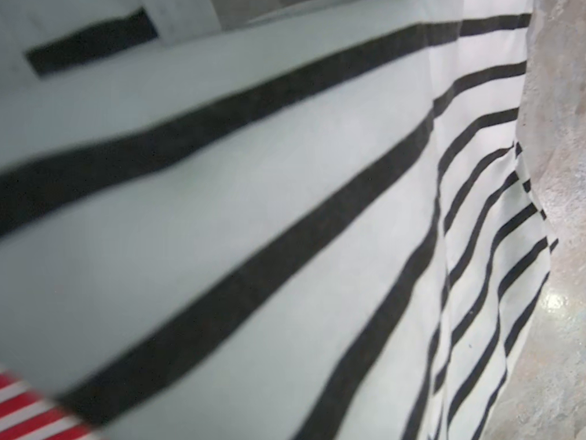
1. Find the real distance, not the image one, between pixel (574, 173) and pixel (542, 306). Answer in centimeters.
Just about 8.5 centimeters.
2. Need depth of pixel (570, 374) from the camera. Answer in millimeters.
That's 252 millimeters.
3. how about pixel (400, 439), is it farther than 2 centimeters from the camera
Yes
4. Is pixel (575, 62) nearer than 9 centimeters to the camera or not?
No
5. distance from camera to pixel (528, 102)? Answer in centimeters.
Roughly 18.6 centimeters from the viewpoint.
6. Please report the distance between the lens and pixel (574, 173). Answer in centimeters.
It's roughly 20.2 centimeters from the lens.
